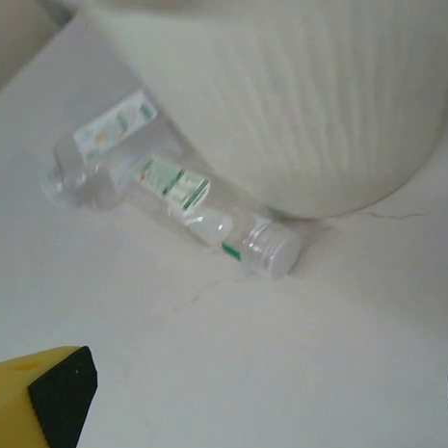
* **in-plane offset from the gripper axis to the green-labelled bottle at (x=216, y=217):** Left: 4 cm / down: 5 cm.
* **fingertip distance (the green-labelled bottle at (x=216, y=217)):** 20 cm.
